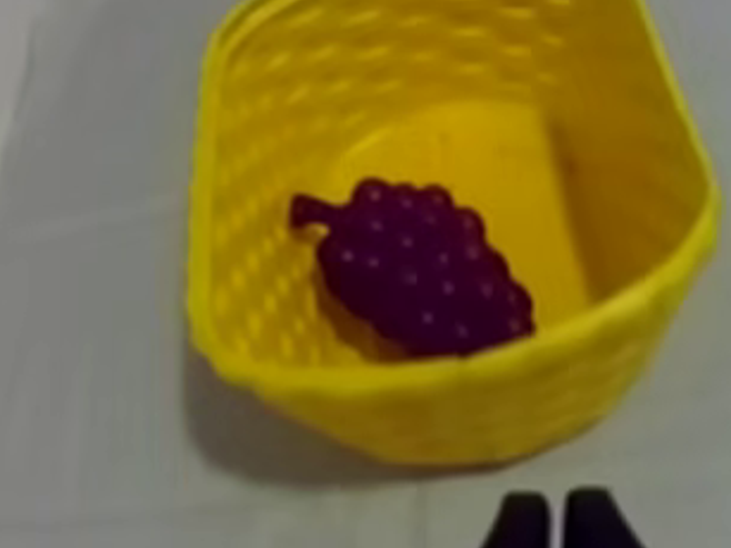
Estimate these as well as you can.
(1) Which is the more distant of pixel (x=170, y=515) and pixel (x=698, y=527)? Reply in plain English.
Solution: Pixel (x=170, y=515) is deeper.
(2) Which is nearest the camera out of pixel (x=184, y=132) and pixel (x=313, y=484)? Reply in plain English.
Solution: That's pixel (x=313, y=484).
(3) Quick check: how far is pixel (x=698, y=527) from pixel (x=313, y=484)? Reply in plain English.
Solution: About 16.8 cm apart.
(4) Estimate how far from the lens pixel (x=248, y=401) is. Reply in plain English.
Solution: It's about 43.4 cm away.
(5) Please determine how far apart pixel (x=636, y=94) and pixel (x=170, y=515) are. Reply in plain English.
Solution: About 28.0 cm, straight-line.
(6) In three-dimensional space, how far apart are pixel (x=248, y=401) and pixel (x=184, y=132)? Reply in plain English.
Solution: It's about 19.3 cm.
